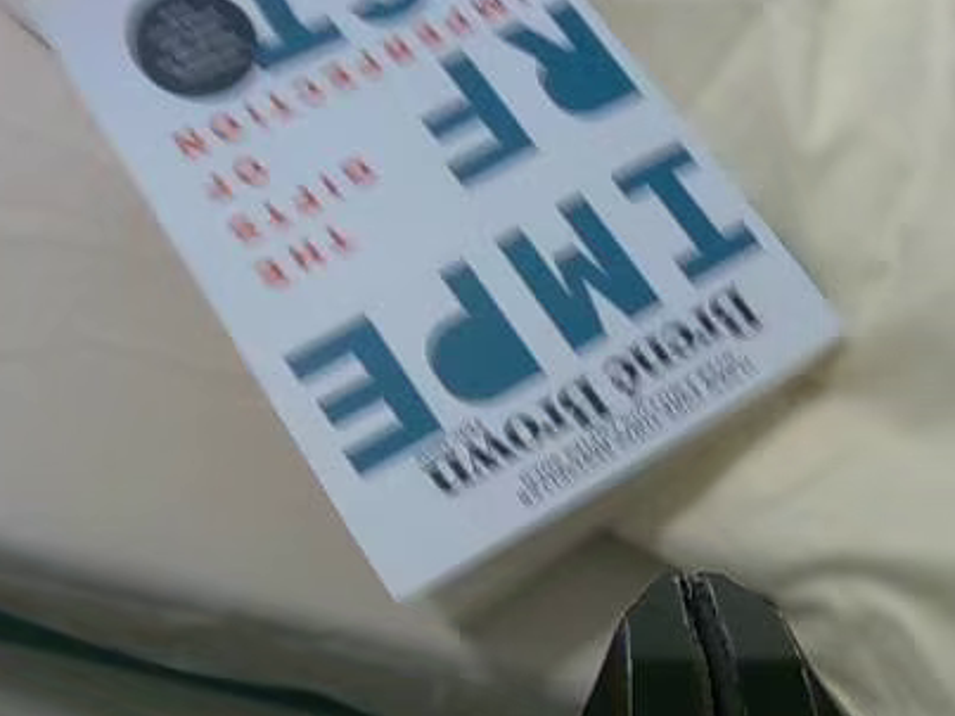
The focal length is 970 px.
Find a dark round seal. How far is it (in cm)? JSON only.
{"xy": [193, 39], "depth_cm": 27.5}
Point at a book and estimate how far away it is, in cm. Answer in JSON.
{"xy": [477, 261], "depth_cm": 25.6}
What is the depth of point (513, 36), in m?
0.28
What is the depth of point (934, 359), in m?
0.24
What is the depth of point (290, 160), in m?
0.26
